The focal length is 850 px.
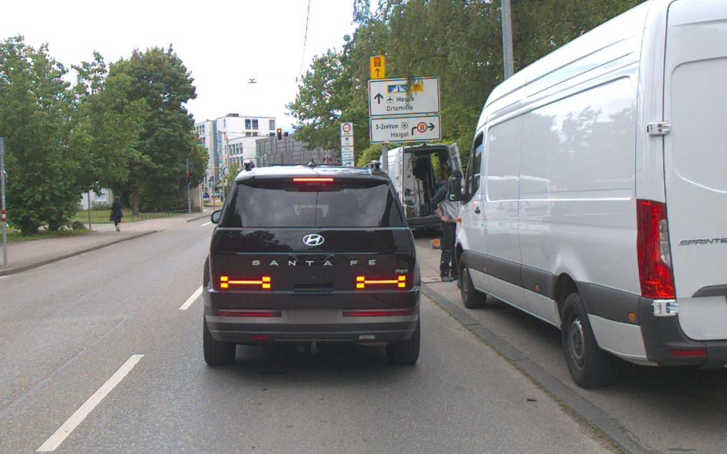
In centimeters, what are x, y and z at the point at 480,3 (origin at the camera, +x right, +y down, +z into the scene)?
(276, -503, 2011)

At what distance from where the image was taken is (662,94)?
5211 mm

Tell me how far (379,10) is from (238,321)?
812 inches

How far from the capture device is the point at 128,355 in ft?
25.9

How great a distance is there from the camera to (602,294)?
240 inches

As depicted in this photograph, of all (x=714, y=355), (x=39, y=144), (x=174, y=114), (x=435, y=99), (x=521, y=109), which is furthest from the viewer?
(x=174, y=114)

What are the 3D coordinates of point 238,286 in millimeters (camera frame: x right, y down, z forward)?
(-963, 437, 6536)

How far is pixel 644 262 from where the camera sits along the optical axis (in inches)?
213

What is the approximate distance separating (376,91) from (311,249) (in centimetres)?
1788

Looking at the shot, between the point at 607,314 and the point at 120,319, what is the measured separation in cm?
608

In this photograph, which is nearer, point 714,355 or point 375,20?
point 714,355

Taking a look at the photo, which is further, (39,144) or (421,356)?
(39,144)

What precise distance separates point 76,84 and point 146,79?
24.4 meters

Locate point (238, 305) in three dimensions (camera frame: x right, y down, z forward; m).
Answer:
(-0.99, 0.59, 6.67)

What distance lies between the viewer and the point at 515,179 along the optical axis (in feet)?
27.5

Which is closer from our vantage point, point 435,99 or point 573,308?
point 573,308

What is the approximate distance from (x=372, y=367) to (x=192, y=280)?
8327mm

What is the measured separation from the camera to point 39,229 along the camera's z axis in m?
33.6

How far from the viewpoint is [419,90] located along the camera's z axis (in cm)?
2399

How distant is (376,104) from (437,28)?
2663mm

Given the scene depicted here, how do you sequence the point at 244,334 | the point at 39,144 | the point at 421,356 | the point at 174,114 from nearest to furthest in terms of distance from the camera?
the point at 244,334 < the point at 421,356 < the point at 39,144 < the point at 174,114

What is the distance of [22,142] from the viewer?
32.3 metres

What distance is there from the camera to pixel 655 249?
5.24 metres
